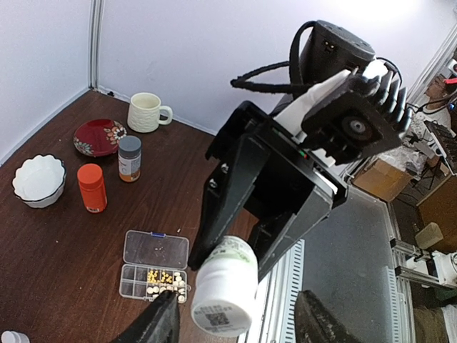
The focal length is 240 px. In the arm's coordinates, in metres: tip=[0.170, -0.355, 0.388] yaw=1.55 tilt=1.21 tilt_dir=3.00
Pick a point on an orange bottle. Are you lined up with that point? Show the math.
Orange bottle: pixel (91, 180)
Spot straight below the gripper: (237, 303)
Gap right in the picture ~ -0.209 m
Gap up in the picture ~ 0.246 m
Picture right, in the arm's axes = (cos(yaw), sin(yaw)) = (cos(1.55), sin(1.55)) = (0.021, 1.000)
Picture up, in the arm's axes = (-sin(yaw), cos(yaw)) = (-1.000, 0.021)
Move = gap right * picture right + gap up * picture up = -0.209 * (0.021, 1.000) + 0.246 * (-1.000, 0.021) = (-0.250, -0.204) m
Target = tip + move = (0.170, -0.355) + (-0.250, -0.204) = (-0.080, -0.559) m
Length of the move = sqrt((-0.250)**2 + (-0.204)**2) = 0.323 m
Lined up (within 0.02 m)? 0.323 >= 0.02, so no
